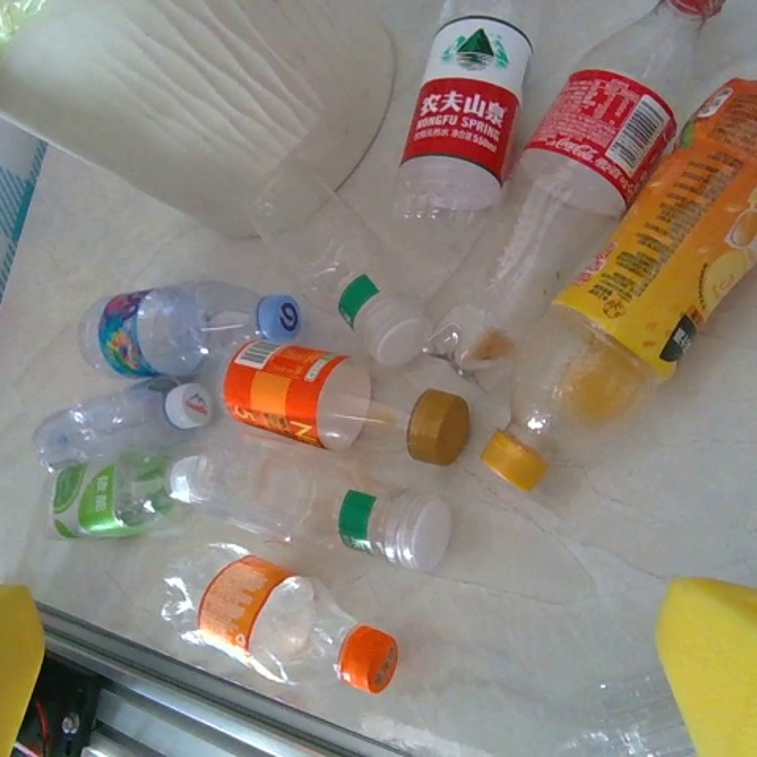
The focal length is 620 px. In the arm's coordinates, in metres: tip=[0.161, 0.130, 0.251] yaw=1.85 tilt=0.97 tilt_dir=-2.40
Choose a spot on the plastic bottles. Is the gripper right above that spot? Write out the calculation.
Plastic bottles: pixel (289, 396)
Spot straight below the gripper: (637, 613)
Gap right in the image ≈ -0.159 m
Gap up in the image ≈ 0.121 m
Image right, in the arm's axes = (cos(yaw), sin(yaw)) = (cos(1.85), sin(1.85)) = (-0.276, 0.961)
Image up, in the arm's axes = (-sin(yaw), cos(yaw)) = (-0.961, -0.276)
Move = gap right * image right + gap up * image up = -0.159 * (-0.276, 0.961) + 0.121 * (-0.961, -0.276) = (-0.072, -0.186) m
Target = tip + move = (0.161, 0.130) + (-0.072, -0.186) = (0.089, -0.056) m
Distance to move = sqrt((-0.072)^2 + (-0.186)^2) = 0.199 m
Lined up (within 0.02 m)? 0.199 >= 0.02, so no
